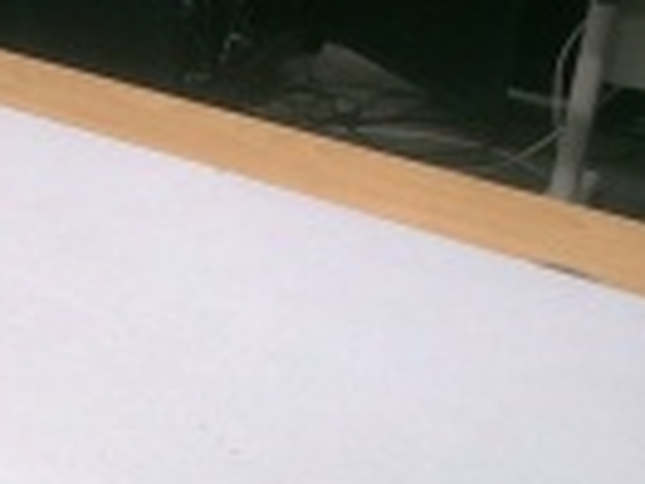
[request] Which has the larger depth value, point (442, 251) or point (481, 114)?
[reply] Comparing how far point (442, 251) and point (481, 114) are from the camera, the farther is point (481, 114).
[request] Which has the larger depth value, point (593, 266) or point (535, 154)?
[reply] Comparing how far point (593, 266) and point (535, 154) are from the camera, the farther is point (535, 154).
[request] Say the depth of point (608, 188).
[reply] Seen from the camera, point (608, 188) lies at a depth of 6 ft.
